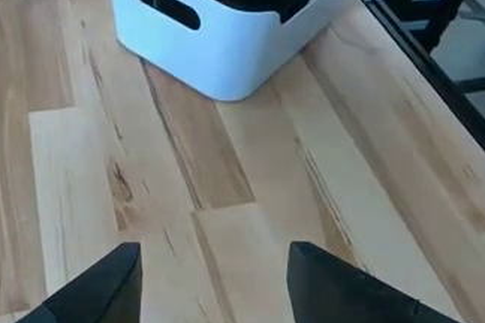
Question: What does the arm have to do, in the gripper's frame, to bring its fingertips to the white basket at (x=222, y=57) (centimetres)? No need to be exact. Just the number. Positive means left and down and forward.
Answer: (-2, -2, 23)

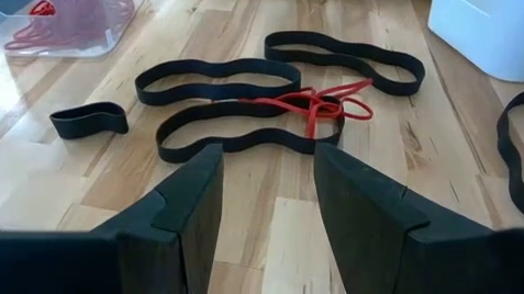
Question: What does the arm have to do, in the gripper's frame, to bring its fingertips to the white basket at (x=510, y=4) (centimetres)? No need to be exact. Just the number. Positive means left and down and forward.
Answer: (-21, -3, 20)

